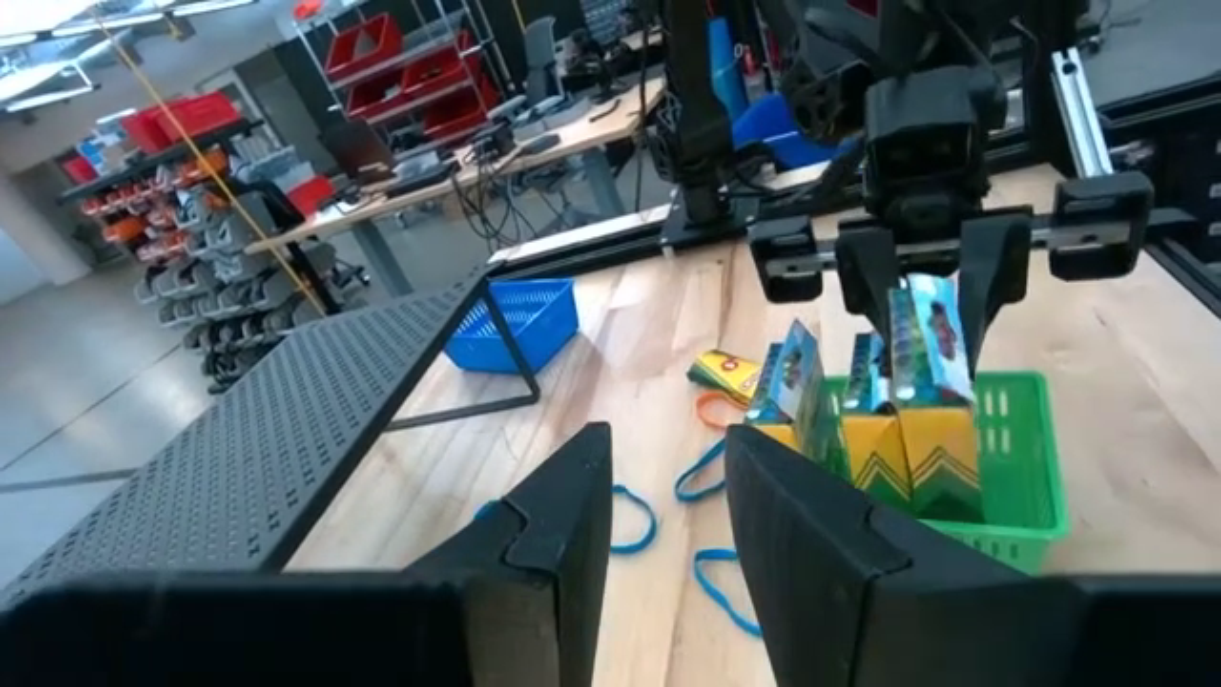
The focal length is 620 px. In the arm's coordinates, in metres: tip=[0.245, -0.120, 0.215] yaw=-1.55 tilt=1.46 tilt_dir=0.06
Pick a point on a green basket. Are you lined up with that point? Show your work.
Green basket: at (1019, 460)
Where the gripper would land if lowered straight down: below the image
Gap right in the image: about 0.155 m
Gap up in the image: about 0.182 m
Image right, in the arm's axes = (cos(yaw), sin(yaw)) = (cos(-1.55), sin(-1.55)) = (0.021, -1.000)
Image up, in the arm's axes = (-sin(yaw), cos(yaw)) = (1.000, 0.021)
Move = gap right * image right + gap up * image up = 0.155 * (0.021, -1.000) + 0.182 * (1.000, 0.021) = (0.185, -0.151) m
New position = tip + move = (0.245, -0.120) + (0.185, -0.151) = (0.430, -0.271) m
Distance to move = sqrt(0.185^2 + (-0.151)^2) = 0.239 m
Lined up (within 0.02 m)? 0.239 >= 0.02, so no
